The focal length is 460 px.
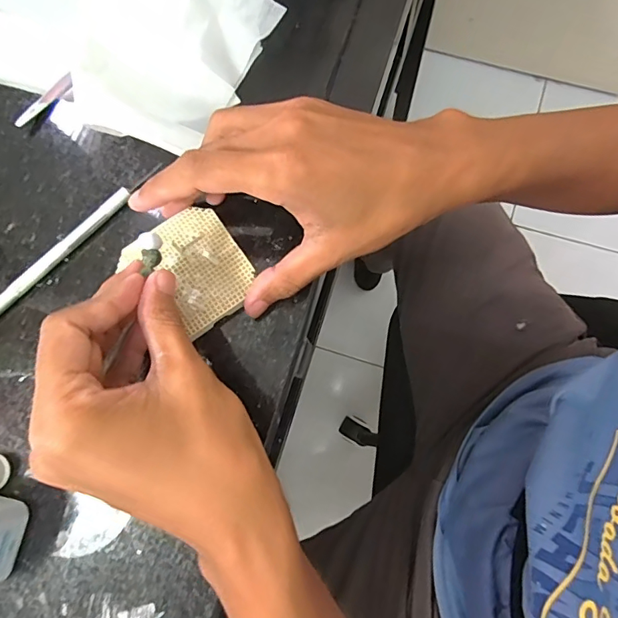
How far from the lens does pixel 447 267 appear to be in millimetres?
519

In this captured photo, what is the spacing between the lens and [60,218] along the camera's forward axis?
286 mm

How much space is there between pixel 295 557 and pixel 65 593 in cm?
13.7

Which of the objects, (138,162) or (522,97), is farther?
(522,97)

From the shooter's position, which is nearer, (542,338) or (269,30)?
(269,30)

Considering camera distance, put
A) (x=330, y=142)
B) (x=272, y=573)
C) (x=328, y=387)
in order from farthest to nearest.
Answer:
(x=328, y=387)
(x=330, y=142)
(x=272, y=573)

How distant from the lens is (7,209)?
0.947ft

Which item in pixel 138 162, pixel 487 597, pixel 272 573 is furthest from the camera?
pixel 487 597

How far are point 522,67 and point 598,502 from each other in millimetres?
1125

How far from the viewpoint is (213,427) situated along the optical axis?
193 mm

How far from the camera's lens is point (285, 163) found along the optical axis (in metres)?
0.209

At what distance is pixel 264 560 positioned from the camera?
0.630 feet

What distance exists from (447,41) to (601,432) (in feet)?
3.532

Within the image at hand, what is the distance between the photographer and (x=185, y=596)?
0.799ft

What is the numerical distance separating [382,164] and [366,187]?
0.049 feet

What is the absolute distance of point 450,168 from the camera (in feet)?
0.761

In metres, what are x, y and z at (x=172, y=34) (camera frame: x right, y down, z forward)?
(-0.091, -0.185, 0.308)

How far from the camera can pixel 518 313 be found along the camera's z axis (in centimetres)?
49.3

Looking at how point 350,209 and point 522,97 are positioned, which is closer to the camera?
point 350,209

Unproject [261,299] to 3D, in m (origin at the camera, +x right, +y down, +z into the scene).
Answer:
(-0.026, -0.005, 0.252)

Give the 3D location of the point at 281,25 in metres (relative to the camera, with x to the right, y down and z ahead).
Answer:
(-0.019, -0.200, 0.321)

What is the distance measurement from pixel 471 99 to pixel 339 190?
1.147 metres

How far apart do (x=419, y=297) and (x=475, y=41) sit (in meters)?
0.859
